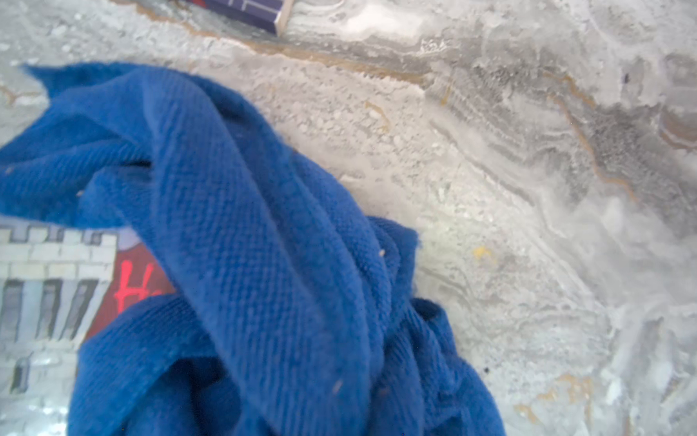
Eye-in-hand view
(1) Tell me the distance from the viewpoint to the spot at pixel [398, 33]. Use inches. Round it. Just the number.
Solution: 4
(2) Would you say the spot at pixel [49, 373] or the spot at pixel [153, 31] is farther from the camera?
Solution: spot at pixel [153, 31]
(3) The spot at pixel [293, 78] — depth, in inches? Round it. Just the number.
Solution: 5
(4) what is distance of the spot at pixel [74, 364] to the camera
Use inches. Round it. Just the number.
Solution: 3
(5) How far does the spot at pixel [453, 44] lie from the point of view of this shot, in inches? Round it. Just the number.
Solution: 4
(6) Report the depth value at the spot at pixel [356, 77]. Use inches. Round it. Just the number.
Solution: 4
